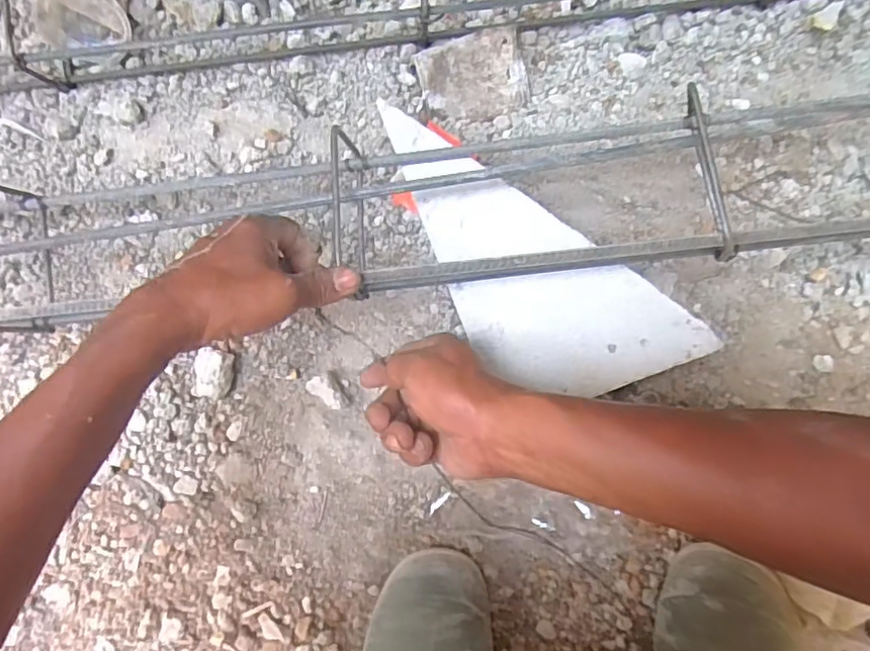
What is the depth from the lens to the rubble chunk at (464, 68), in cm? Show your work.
Opposite edges: (423, 94), (525, 67)
Actual span parallel to the image plane: about 9.6 cm
Span in the image = sqrt((525 - 423)^2 + (94 - 67)^2) = 106 px
Focal length: about 590 px
Distance from the camera = focal length * actual span / span in the image = 590 * 9.6 / 106 = 53.4 cm
